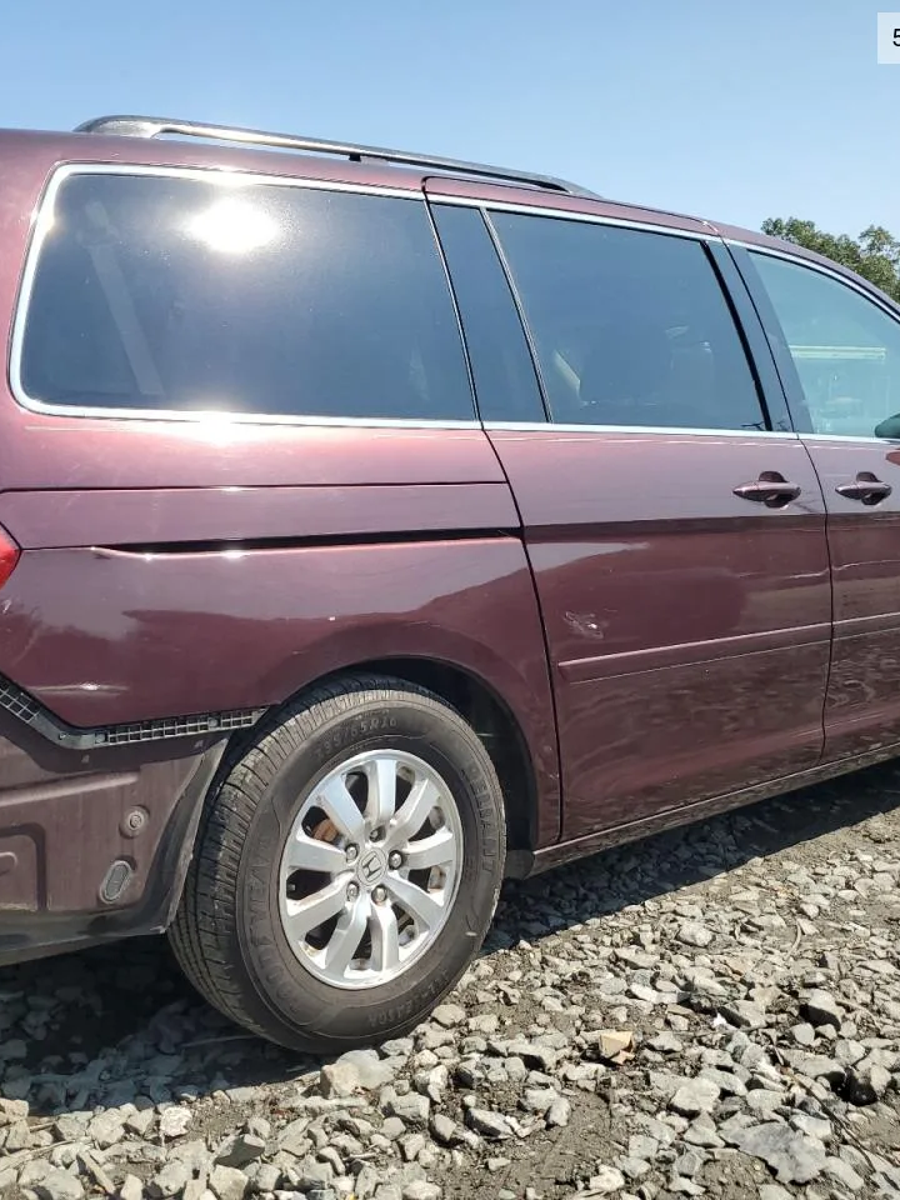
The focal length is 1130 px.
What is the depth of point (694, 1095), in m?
2.275
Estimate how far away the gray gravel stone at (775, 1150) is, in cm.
210.7
